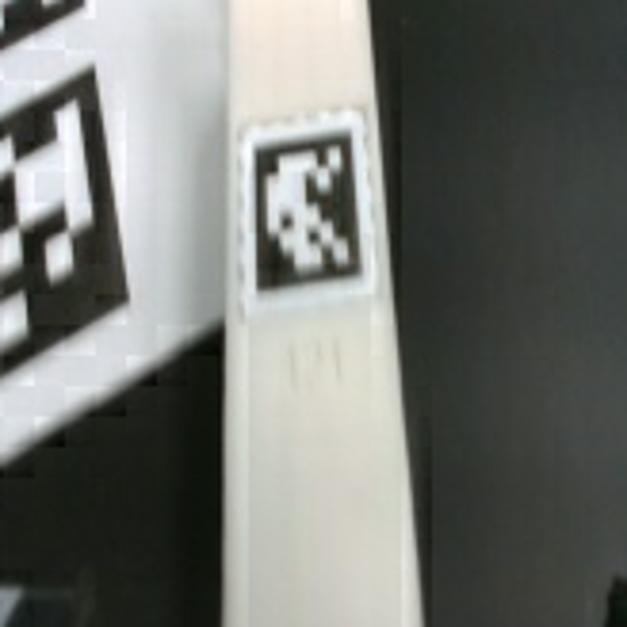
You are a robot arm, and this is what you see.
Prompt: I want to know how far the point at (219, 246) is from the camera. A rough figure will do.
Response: 151 mm

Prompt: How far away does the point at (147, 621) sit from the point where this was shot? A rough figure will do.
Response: 124 mm

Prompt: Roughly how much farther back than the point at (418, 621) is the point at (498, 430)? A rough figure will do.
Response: 40 mm

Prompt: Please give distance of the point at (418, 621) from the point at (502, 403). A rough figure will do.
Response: 52 mm

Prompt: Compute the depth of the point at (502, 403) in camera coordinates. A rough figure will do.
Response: 133 mm

